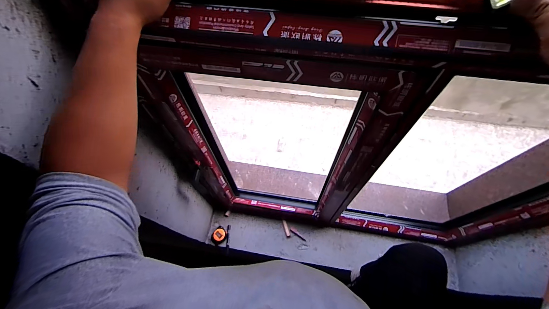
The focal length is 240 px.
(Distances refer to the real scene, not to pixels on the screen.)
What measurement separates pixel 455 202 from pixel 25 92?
5.000 feet

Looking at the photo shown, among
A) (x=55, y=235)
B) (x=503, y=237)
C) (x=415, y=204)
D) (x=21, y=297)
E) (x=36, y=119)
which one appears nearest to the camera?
(x=21, y=297)

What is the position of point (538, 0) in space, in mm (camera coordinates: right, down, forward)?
(309, -180, 285)

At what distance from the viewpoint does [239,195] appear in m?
1.24

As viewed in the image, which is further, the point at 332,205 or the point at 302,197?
the point at 302,197

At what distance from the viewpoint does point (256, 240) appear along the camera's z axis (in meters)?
1.21

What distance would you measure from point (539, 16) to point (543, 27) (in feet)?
0.04

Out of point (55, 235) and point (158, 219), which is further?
point (158, 219)

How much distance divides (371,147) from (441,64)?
244mm

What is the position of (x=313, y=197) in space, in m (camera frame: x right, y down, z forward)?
(0.210, 0.228, 1.307)

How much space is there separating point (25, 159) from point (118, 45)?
8.84 inches

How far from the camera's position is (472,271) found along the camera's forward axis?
101.2 cm

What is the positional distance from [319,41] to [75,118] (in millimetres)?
347

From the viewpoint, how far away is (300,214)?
1.17 m

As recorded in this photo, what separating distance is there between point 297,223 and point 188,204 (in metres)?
0.56

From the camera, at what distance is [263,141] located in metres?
2.97

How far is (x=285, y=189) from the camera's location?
4.356 ft

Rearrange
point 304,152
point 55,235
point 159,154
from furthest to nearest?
point 304,152
point 159,154
point 55,235

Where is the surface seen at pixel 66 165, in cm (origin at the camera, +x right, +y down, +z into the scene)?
(-27.9, 1.5, 32.7)

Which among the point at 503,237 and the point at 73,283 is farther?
the point at 503,237

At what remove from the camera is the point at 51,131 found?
12.28 inches

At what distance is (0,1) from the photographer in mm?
311

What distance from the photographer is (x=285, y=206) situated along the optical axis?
1.18 metres
